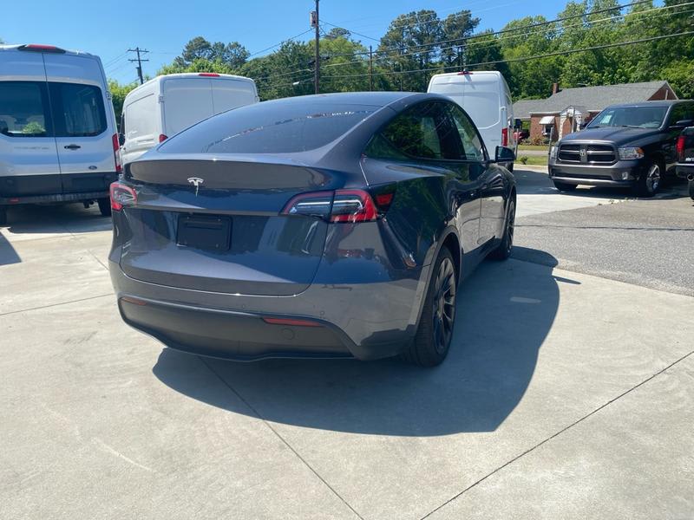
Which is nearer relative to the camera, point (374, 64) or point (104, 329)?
point (104, 329)

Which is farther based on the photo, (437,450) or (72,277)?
(72,277)

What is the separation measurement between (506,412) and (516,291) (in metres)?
2.25

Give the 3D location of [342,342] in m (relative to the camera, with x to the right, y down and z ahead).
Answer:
(-0.02, 0.40, 2.75)

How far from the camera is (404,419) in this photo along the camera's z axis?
2.90m

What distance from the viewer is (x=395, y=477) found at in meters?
2.44

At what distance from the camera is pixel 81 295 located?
16.5 feet

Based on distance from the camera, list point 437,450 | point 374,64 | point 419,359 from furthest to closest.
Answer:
point 374,64 > point 419,359 > point 437,450

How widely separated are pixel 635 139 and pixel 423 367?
10.1 metres

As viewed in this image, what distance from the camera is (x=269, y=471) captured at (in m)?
2.48

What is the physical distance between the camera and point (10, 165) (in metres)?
8.43

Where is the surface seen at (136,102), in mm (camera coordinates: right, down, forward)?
(-4221, -3160, 11344)

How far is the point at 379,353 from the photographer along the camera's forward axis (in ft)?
9.41

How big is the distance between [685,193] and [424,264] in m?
11.4

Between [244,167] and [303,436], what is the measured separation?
4.41ft

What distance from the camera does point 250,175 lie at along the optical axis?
2.75m

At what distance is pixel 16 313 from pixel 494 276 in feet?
13.9

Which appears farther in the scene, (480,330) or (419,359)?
(480,330)

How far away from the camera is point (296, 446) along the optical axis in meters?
2.67

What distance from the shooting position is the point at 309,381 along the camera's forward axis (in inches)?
131

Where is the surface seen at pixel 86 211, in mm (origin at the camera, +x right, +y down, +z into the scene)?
(-4907, -906, 10641)

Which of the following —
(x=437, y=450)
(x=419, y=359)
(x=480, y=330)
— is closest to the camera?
(x=437, y=450)

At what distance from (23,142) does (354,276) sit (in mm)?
7893
